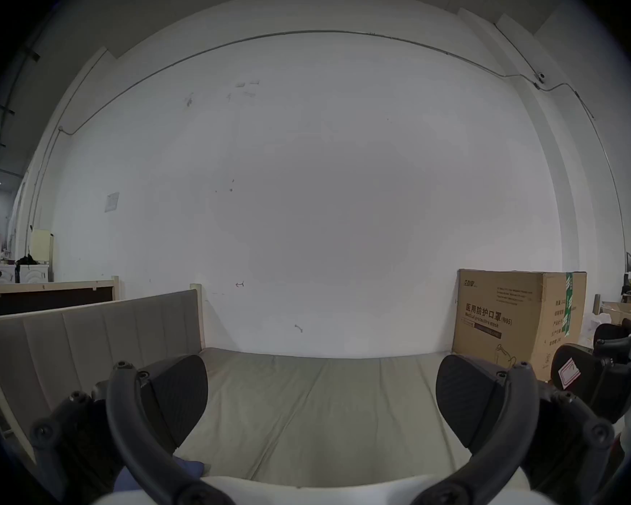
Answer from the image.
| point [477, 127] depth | 104 centimetres. |
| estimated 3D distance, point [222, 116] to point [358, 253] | 132 centimetres. |
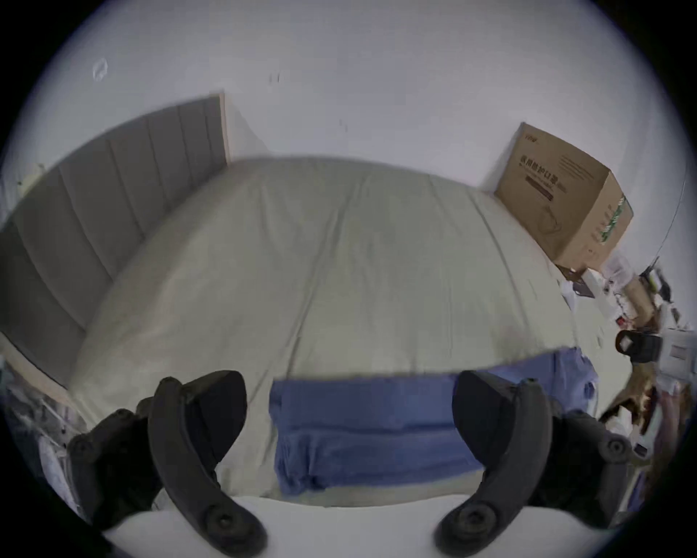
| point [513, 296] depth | 41 centimetres. |
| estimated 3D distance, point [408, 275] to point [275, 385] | 32 centimetres. |
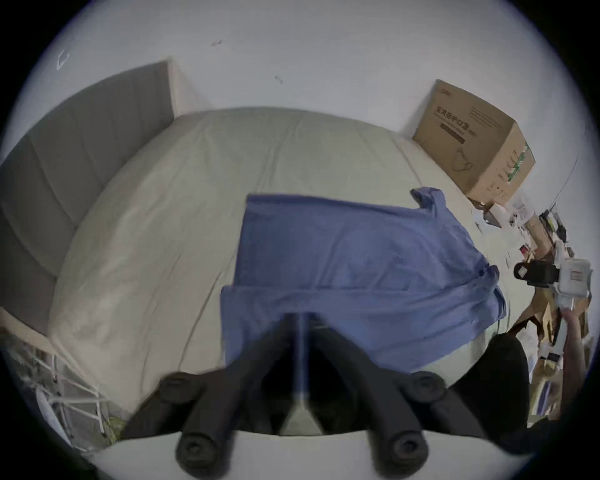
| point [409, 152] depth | 70 centimetres. |
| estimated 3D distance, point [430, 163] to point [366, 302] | 89 centimetres. |
